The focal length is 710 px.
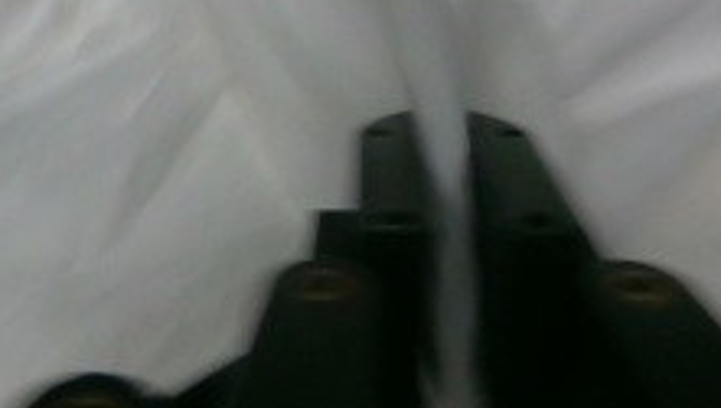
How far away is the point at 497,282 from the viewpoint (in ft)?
0.257

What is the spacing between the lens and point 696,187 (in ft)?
0.481

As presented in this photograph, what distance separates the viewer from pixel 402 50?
0.125m

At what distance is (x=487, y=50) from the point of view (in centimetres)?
13.6

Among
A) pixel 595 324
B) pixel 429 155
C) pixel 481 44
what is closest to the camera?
pixel 595 324

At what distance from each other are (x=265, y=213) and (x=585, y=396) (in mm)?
70

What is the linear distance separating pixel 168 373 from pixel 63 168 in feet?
0.147

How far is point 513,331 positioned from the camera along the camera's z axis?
79mm

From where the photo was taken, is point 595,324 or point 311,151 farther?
point 311,151

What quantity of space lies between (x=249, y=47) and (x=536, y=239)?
0.266ft

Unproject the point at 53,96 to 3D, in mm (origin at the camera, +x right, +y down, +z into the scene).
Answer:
(-58, -20, 132)

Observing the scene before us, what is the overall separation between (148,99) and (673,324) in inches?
4.05

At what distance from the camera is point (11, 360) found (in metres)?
0.110

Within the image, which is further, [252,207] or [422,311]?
[252,207]

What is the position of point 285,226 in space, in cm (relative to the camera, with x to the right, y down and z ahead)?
(-1.3, 0.4, 12.4)

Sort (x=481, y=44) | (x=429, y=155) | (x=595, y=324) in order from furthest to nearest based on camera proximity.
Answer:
(x=481, y=44), (x=429, y=155), (x=595, y=324)

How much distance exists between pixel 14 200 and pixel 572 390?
0.099 metres

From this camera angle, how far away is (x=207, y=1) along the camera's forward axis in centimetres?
14.2

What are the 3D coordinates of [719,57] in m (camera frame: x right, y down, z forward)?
(0.080, -0.033, 0.154)

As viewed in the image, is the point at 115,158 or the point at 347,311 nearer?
the point at 347,311

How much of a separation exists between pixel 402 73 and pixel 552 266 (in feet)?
0.193

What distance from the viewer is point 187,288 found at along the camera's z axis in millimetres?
117

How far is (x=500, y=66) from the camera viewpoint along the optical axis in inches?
5.33
